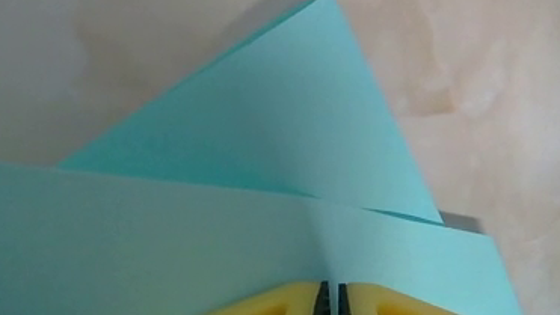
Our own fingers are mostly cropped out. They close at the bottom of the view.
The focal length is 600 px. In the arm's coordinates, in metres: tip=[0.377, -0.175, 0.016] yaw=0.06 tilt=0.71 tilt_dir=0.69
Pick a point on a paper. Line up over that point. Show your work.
Paper: at (80, 263)
Where the gripper would land: (321, 304)
Gap right in the image ~ -0.038 m
Gap up in the image ~ 0.016 m
Image right, in the arm's axes = (cos(yaw), sin(yaw)) = (cos(0.06), sin(0.06)) = (0.998, 0.060)
Image up, in the arm's axes = (-sin(yaw), cos(yaw)) = (-0.060, 0.998)
Move = gap right * image right + gap up * image up = -0.038 * (0.998, 0.060) + 0.016 * (-0.060, 0.998) = (-0.039, 0.014) m
Goal = tip + move = (0.377, -0.175) + (-0.039, 0.014) = (0.338, -0.161) m
Length of the move = sqrt((-0.039)**2 + 0.014**2) = 0.041 m
Lined up to begin with (within 0.02 m)? 0.041 >= 0.02, so no
